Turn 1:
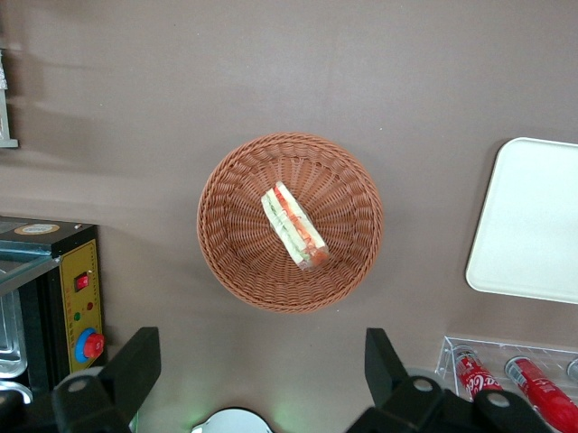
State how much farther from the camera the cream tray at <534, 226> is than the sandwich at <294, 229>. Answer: 0.081 meters more distance.
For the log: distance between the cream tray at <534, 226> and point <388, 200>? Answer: 0.251 meters
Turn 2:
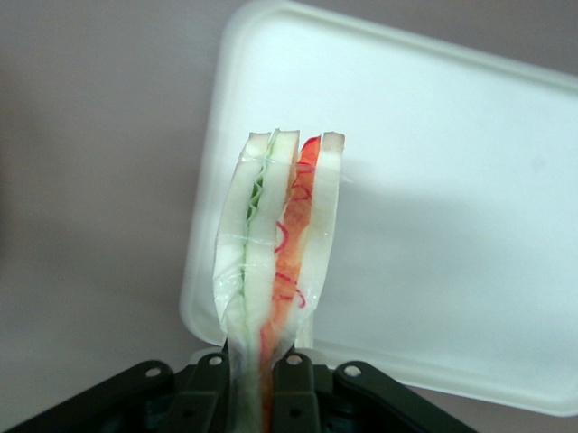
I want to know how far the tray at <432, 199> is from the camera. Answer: The camera is 0.271 meters from the tray at <432, 199>.
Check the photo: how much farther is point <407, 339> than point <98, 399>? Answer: About 0.210 meters.
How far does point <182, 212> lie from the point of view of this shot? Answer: 0.279 meters or so.
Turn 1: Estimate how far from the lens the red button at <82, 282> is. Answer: I'd say 0.586 meters.
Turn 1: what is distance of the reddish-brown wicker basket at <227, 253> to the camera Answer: The camera is 0.597 meters from the reddish-brown wicker basket at <227, 253>.
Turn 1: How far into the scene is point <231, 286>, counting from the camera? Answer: About 0.576 meters.
